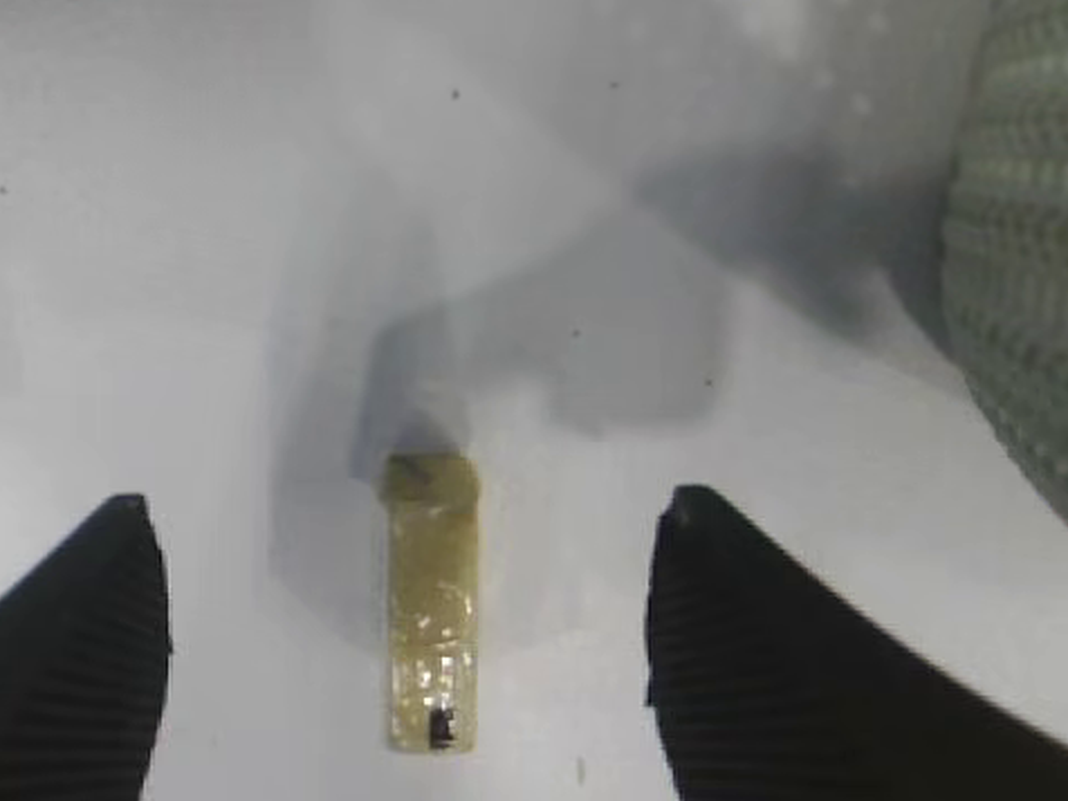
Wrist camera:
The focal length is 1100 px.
(1) Please tell me how long the eraser @ column 434, row 604 is. Give it in millimetres. Just the number.
Solution: 37
(2) Find the true width of the eraser @ column 434, row 604. Give it in millimetres. Just the number.
Solution: 11
(3) What's the camera depth reading for the eraser @ column 434, row 604, in millimetres? Just the number.
Solution: 135
